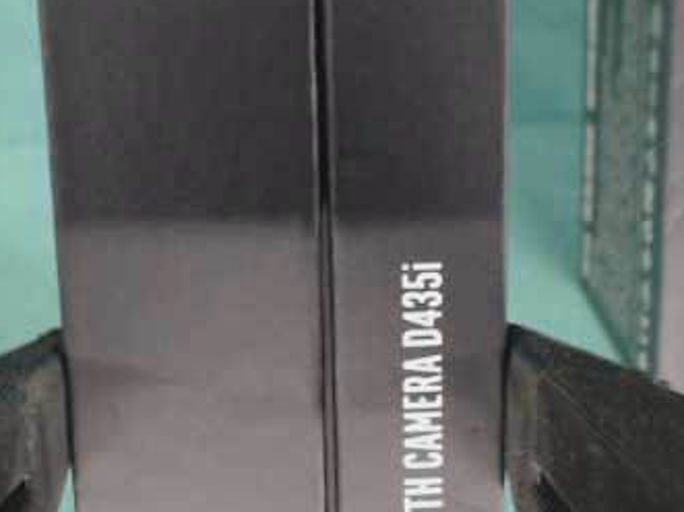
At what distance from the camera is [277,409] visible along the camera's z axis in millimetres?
148

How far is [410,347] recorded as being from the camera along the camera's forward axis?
0.148 meters

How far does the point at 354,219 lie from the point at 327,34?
20 mm

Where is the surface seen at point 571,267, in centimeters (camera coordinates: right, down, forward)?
(6.8, 0.3, 39.3)

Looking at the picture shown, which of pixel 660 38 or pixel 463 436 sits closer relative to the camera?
pixel 463 436

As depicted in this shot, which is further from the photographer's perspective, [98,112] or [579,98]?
[579,98]

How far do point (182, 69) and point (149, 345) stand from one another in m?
0.031

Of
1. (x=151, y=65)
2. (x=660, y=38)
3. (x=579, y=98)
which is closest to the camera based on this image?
(x=151, y=65)

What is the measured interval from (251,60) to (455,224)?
28mm

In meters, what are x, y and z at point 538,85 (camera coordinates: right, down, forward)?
(0.055, -0.048, 0.377)

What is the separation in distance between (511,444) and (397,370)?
0.019m

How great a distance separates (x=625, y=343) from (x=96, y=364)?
21.8 centimetres

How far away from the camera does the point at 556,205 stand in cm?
38.7

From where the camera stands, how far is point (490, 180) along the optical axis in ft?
0.473

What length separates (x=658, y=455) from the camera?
11.3cm

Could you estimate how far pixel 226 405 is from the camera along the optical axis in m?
0.148

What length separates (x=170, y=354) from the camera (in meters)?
0.146

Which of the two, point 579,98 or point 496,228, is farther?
point 579,98

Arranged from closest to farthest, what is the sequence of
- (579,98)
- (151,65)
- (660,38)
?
1. (151,65)
2. (660,38)
3. (579,98)

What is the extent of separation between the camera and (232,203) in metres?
0.143

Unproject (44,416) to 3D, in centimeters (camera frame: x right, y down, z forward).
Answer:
(-3.2, 1.7, 13.9)

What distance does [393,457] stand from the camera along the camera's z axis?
0.493ft
